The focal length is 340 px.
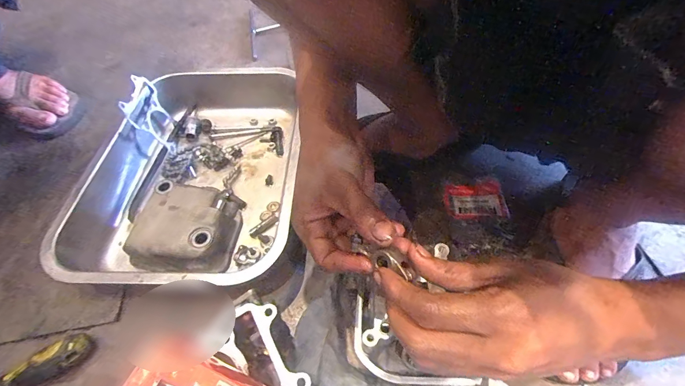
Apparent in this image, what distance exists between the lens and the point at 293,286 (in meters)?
0.396

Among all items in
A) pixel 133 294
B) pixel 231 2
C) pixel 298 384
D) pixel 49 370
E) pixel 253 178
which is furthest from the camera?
pixel 231 2

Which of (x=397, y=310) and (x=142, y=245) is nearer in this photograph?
(x=397, y=310)

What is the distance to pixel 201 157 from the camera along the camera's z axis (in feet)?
1.668

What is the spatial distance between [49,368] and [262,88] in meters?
0.454

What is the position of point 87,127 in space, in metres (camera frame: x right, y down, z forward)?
(-0.465, -0.120, 0.619)

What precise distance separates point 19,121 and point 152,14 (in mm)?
388

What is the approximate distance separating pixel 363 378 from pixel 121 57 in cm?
83.0

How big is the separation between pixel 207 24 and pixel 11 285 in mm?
580

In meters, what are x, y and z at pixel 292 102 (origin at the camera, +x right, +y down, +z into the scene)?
(-0.083, -0.149, 0.560)

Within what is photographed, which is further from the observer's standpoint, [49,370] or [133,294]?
[133,294]

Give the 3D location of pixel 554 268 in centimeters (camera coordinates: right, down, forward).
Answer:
(12.8, 4.6, 20.5)

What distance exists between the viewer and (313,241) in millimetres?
261

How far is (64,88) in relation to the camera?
2.110ft

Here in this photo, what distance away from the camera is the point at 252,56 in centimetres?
66.5

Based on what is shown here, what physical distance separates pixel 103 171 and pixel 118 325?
196mm

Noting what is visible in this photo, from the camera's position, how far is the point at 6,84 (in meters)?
0.611

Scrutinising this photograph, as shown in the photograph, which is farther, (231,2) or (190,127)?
(231,2)

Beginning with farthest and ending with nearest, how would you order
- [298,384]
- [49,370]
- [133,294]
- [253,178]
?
[253,178]
[133,294]
[49,370]
[298,384]

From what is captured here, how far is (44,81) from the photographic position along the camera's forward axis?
2.034ft

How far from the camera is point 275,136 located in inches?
20.72

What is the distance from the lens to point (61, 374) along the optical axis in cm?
34.8

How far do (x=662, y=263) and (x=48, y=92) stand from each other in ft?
3.171
